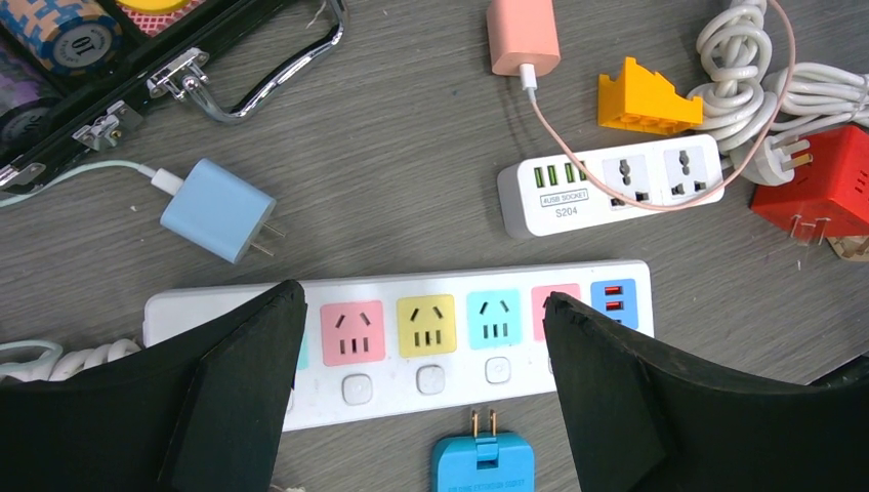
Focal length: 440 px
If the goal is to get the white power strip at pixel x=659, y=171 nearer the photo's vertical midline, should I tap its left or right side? right
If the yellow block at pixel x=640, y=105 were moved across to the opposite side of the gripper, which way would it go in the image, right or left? left
